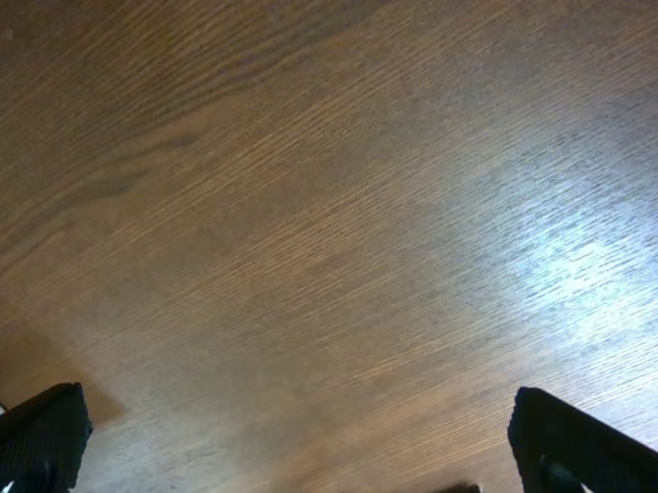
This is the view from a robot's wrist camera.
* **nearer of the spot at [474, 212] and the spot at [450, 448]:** The spot at [474, 212].
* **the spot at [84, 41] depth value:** 8.6 in.
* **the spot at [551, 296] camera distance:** 10.9 in.
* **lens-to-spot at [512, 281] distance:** 10.8 in.
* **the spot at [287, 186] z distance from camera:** 9.8 in.
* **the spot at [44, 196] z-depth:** 9.9 in.
